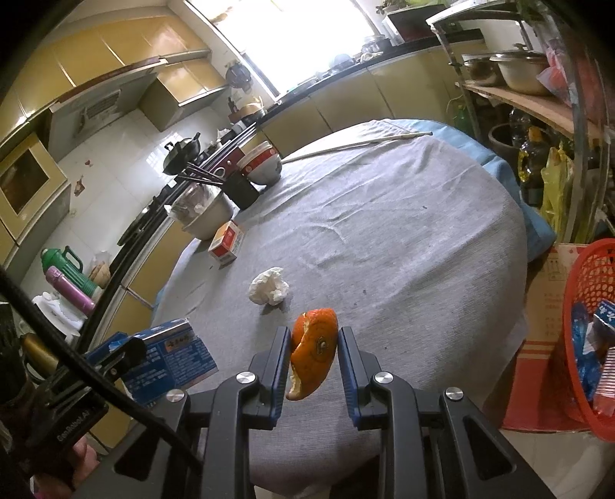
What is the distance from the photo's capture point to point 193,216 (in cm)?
59.5

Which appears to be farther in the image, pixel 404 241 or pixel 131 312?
pixel 131 312

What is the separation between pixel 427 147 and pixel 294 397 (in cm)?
38.9

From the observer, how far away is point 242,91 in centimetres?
164.9

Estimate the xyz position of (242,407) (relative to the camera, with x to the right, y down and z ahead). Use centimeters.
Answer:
(-2.2, 4.4, 6.4)

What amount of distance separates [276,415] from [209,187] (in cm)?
68.1

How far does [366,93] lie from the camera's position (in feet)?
3.735

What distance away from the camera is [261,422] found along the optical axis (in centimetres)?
6.3

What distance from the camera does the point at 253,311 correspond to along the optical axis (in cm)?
31.7

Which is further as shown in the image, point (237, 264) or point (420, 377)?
point (237, 264)

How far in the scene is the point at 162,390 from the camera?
15.0 cm

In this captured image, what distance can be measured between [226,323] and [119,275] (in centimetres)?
58.3

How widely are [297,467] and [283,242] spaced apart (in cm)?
32.7

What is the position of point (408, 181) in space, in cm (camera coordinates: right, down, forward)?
(14.1, -12.8, 30.5)

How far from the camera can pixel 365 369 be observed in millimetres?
84

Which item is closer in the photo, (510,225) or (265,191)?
(510,225)

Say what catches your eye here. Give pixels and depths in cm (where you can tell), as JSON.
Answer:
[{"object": "red mesh basket", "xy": [584, 329]}, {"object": "crumpled white tissue", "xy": [268, 286], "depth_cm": 28.5}, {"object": "curled orange peel", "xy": [313, 354], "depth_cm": 10.6}]

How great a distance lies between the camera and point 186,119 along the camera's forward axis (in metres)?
1.538
